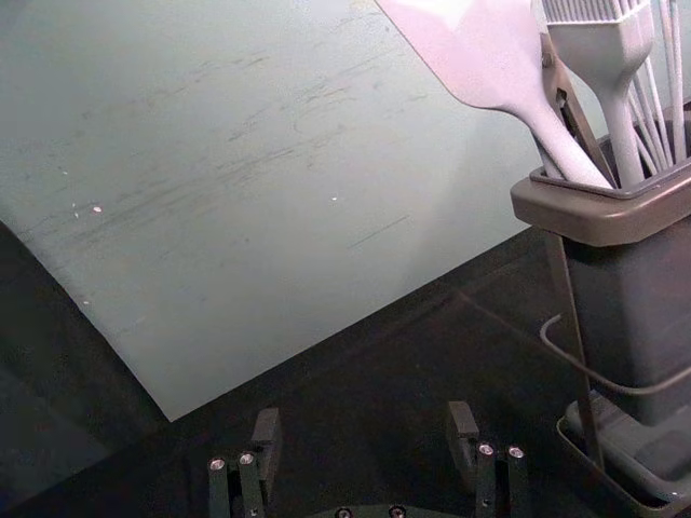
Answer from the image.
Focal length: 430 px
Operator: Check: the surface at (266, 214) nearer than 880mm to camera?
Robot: Yes.
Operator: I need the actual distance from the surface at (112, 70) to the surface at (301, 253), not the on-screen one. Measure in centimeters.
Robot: 37.5cm.
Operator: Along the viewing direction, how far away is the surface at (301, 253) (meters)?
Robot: 0.725m.
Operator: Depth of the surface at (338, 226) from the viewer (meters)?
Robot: 0.731m.
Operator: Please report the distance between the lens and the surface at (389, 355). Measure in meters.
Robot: 0.387m.
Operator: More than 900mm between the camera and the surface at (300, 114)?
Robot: No.
